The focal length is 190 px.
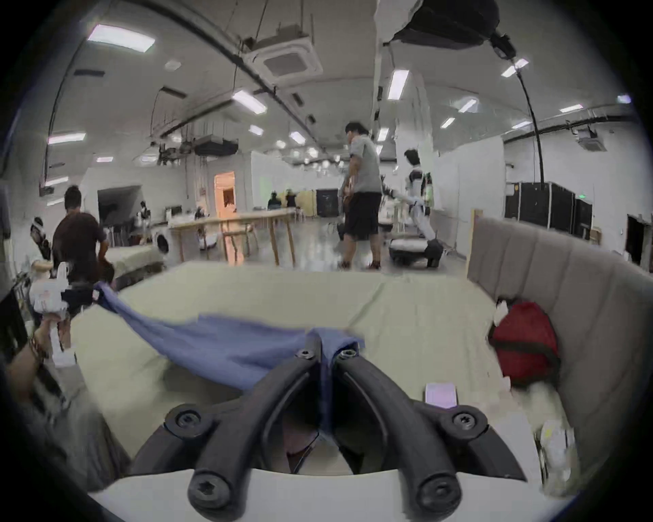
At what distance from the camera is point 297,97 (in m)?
5.51

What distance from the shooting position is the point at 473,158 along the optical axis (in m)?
1.92

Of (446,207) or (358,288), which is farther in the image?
(446,207)

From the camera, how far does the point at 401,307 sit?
2.195 feet

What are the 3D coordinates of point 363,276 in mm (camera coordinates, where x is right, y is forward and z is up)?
(191, 985, -78)

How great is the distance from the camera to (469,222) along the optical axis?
2303 mm

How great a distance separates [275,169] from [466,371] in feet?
29.57

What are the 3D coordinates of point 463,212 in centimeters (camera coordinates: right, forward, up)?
(209.3, 241.7, 74.1)

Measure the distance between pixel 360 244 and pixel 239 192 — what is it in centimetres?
561.7

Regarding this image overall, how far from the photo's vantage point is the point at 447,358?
39.9cm

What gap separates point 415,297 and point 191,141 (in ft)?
28.37

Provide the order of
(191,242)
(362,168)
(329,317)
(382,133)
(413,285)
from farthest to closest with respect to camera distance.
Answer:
1. (382,133)
2. (191,242)
3. (362,168)
4. (413,285)
5. (329,317)

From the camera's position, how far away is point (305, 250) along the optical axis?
3403 mm

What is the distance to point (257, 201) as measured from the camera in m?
6.94

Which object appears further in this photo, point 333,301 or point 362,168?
point 362,168

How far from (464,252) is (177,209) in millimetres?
8831

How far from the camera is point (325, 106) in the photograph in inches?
245.17

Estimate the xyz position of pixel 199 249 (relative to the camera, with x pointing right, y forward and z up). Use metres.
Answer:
(-2.121, 2.766, 0.196)

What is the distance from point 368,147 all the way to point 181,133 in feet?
24.71

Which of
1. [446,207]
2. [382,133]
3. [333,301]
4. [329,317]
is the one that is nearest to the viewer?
[329,317]

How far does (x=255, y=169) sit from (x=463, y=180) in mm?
6865

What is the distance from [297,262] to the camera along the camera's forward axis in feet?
9.01

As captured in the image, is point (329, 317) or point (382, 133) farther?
point (382, 133)
